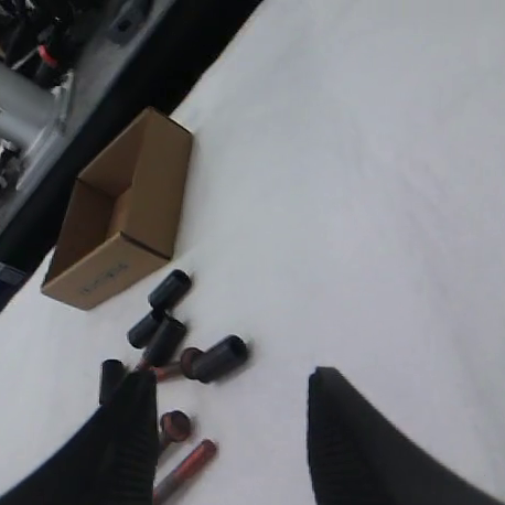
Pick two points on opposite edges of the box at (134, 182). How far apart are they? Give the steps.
Real span ~ 19.6 cm
Edges: (96, 304), (157, 113)
Apparent span = sqrt((157 - 96)**2 + (304 - 113)**2) = 201 px
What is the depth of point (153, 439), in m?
0.124
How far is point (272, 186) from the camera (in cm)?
40.0
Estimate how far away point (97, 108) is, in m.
0.697
